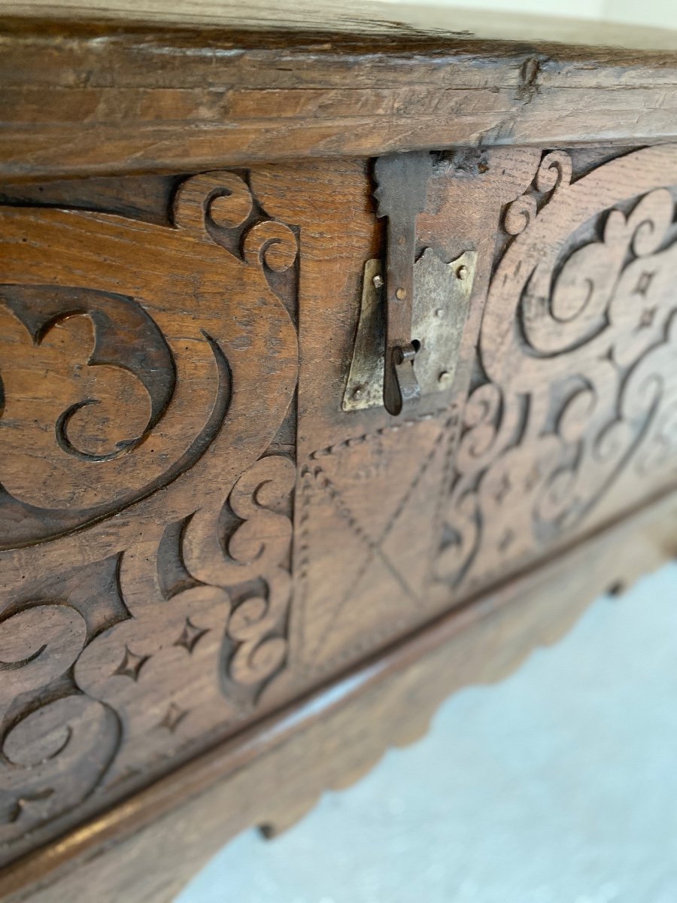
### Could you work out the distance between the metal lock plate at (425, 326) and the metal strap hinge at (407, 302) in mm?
41

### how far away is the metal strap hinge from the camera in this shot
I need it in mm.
662

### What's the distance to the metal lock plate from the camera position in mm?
698

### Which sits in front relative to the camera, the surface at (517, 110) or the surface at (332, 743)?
surface at (517, 110)

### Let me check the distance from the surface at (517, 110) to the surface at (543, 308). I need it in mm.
185

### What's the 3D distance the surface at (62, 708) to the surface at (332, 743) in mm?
294

